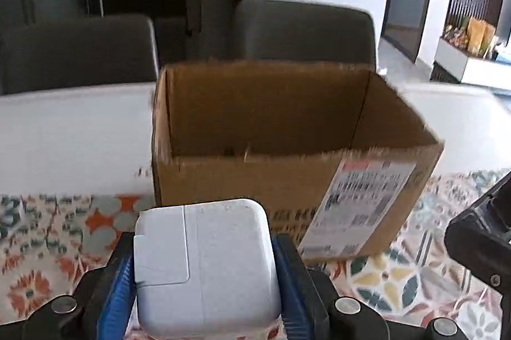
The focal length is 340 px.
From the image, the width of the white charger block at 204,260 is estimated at 4.3 centimetres.
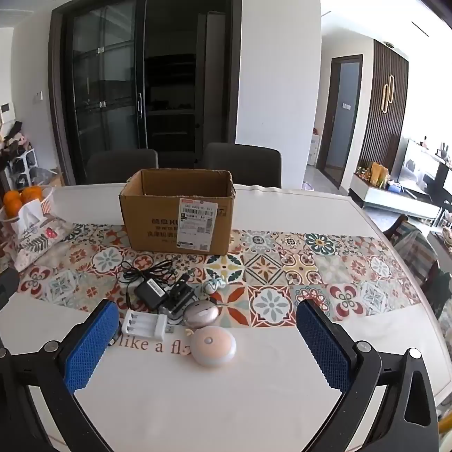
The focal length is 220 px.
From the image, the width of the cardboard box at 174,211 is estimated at 23.0 centimetres.
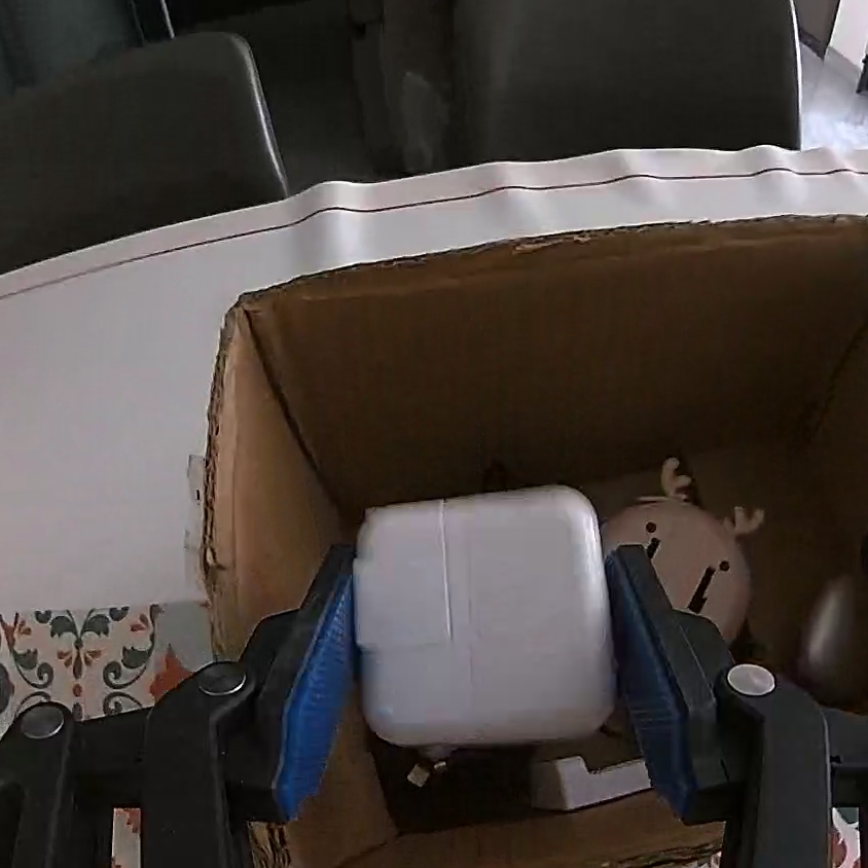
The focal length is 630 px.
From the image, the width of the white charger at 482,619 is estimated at 4.2 centimetres.
